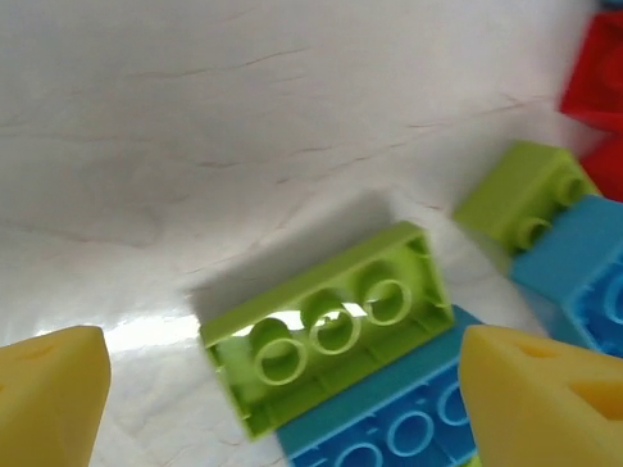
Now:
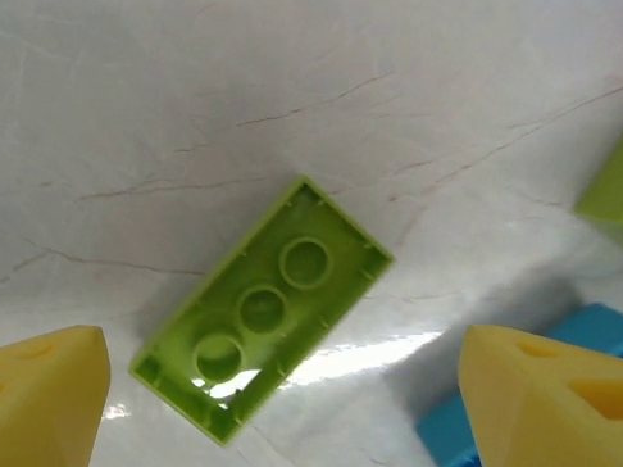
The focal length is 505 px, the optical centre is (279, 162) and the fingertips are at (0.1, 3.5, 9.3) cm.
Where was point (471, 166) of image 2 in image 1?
[364, 159]
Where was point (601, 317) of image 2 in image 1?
[457, 319]
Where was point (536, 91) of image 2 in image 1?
[437, 95]
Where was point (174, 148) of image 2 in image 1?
[48, 89]
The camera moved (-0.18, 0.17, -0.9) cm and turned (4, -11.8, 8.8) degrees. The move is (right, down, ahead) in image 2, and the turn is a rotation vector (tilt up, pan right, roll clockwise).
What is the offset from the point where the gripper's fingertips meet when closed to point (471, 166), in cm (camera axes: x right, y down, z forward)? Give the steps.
Match in image 1: (364, 159)
Lens distortion: small
With the camera's turn undone = (364, 159) rotated by (-4, 11.8, -8.8) degrees = (477, 173)
Disparity in y = 173 − 166 = 7 px, too small to triangulate
Depth by eye ≈ 13.9 cm
Right of the camera = (x − centre x) × depth ÷ focal length = (471 − 279) × 13.9 ÷ 505 = 5.3 cm
Down from the camera = (y − centre y) × depth ÷ focal length = (166 − 162) × 13.9 ÷ 505 = 0.1 cm
Offset = (right, down, depth) − fingertips = (5.3, 0.1, 13.9) − (0.1, 3.5, 9.3) = (5.2, -3.4, 4.6) cm
If I closed now, would that point be between the fingertips? no
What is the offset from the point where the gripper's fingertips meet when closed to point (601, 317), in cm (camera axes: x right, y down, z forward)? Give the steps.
Match in image 1: (457, 319)
Lens distortion: too large to triangulate
Depth by eye ≈ 13.4 cm
Right of the camera ≈ 8.7 cm
Down from the camera ≈ 4.2 cm
Offset = (right, down, depth) − fingertips = (8.7, 4.2, 13.4) − (0.1, 3.5, 9.3) = (8.6, 0.7, 4.1) cm
If I closed now, would that point be between the fingertips? no
